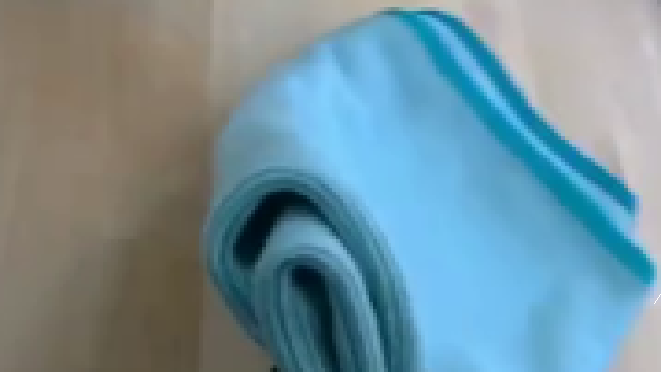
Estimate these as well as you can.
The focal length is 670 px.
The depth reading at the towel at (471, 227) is 18.3 cm.
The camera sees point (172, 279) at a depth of 14.1 cm.
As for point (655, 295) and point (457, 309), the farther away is point (655, 295).
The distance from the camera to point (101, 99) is 15.0 cm.
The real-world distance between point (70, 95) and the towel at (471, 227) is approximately 10.7 cm.
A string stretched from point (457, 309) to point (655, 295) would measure 12.8 cm.
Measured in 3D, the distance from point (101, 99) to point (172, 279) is 4.5 cm.
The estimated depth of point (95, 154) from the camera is 14.2 cm.
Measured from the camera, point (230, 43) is 18.2 cm away.
